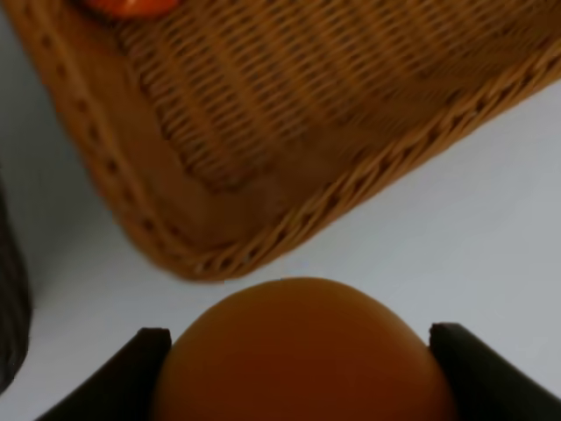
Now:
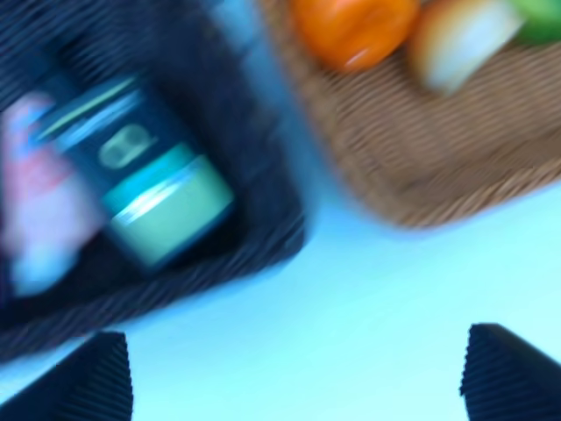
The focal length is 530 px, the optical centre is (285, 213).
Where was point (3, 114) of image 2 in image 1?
out of view
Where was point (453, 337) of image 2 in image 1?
hidden
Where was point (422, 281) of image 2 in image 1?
hidden
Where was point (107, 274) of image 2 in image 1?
out of view
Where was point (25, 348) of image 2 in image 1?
out of view
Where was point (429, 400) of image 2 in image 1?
out of view
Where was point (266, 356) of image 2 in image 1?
out of view
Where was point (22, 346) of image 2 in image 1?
out of view
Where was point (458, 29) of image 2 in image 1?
out of view
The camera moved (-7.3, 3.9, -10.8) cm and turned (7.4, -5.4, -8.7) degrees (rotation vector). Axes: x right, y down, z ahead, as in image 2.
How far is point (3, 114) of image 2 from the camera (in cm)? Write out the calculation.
In image 1: out of view, so can't triangulate
Depth by eye ~ 30.3 cm
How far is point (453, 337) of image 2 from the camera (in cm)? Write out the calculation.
In image 1: hidden, so can't triangulate
Depth by eye ~ 33.2 cm
